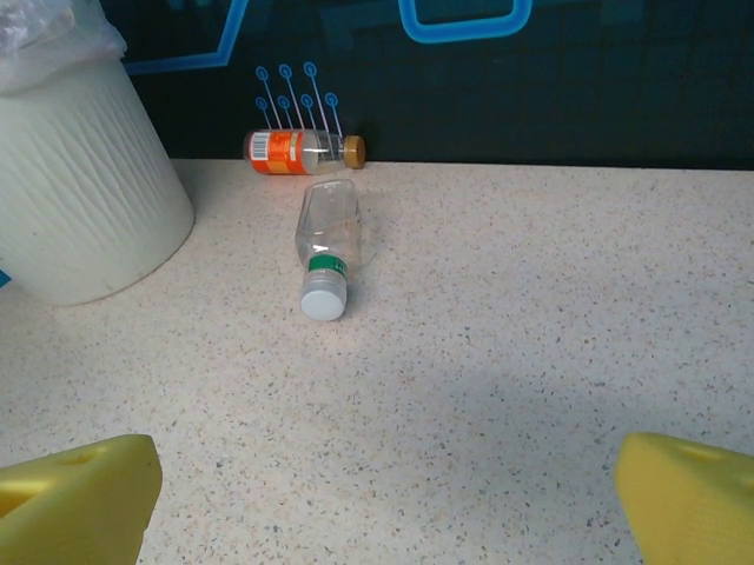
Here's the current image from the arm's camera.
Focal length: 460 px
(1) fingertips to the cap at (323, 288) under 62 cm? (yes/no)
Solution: yes
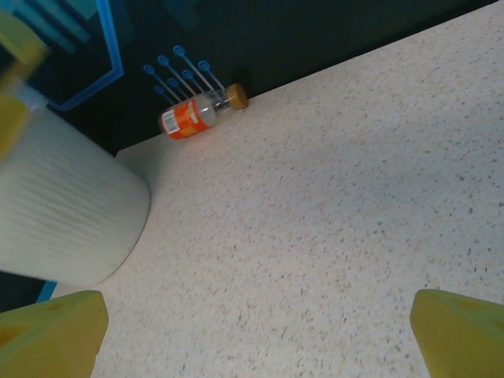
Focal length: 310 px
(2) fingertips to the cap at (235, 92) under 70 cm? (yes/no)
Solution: yes
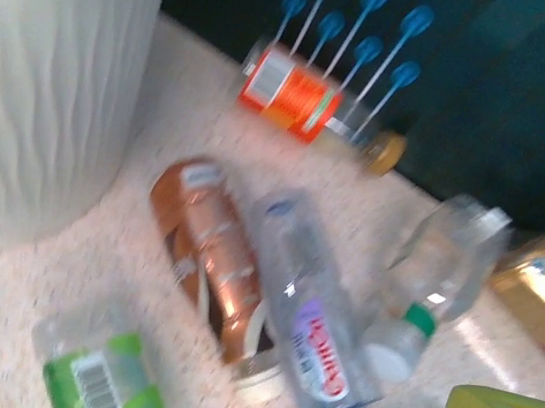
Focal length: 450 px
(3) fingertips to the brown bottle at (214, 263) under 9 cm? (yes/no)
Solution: no
